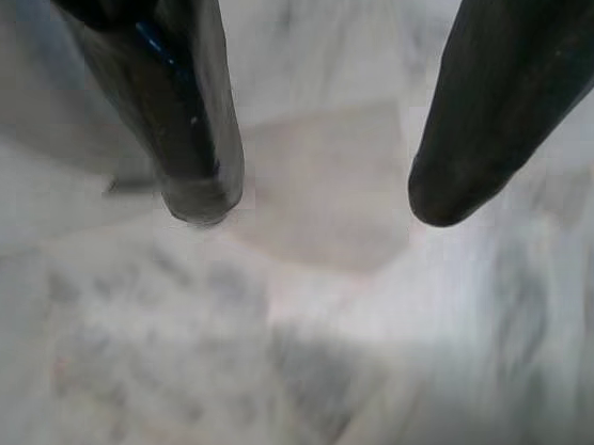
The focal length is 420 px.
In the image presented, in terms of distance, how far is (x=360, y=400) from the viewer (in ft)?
2.055

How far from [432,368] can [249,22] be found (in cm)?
57.8

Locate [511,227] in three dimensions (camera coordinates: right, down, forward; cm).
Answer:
(32.6, 0.8, 64.0)

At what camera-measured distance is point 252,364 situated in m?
0.610

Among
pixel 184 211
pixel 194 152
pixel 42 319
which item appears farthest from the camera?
pixel 42 319

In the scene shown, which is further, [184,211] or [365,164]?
[365,164]

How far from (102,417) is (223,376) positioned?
18.2 centimetres

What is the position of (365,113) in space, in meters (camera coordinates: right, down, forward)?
(0.101, -0.159, 0.612)

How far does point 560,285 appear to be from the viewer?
653 mm

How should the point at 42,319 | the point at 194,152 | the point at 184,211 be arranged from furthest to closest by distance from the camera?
the point at 42,319, the point at 184,211, the point at 194,152

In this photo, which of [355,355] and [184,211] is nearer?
[184,211]

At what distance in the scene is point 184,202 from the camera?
0.271 feet

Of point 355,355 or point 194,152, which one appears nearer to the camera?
point 194,152

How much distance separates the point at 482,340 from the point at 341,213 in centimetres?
29.4

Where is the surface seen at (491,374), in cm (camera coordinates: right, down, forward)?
(30.3, 23.6, 65.5)

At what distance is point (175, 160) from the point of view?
0.218 ft

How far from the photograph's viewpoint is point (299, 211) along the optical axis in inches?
24.00

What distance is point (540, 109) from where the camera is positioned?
6.1 cm

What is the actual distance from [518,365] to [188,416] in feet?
1.671

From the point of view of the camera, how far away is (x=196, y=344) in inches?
23.75

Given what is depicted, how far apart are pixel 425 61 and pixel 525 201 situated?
0.261 meters

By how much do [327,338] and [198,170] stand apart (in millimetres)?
579

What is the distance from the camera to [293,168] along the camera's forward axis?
60.6cm
